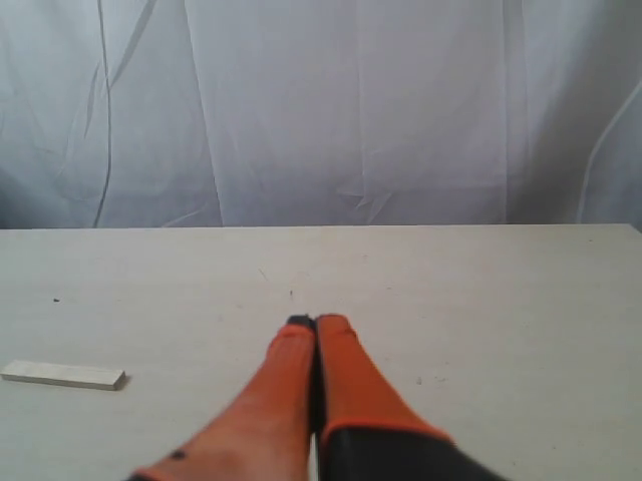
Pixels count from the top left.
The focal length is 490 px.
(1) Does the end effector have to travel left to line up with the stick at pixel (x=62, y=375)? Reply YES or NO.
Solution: YES.
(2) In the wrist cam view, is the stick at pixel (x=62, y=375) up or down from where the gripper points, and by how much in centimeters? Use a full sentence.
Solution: According to the wrist camera, the stick at pixel (x=62, y=375) sits relative to the claw's center line at 21.4 cm down.
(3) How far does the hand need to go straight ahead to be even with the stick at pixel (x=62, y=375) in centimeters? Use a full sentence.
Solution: In the pointing direction, the distance still to close between the jaws and the stick at pixel (x=62, y=375) is 27.1 cm.
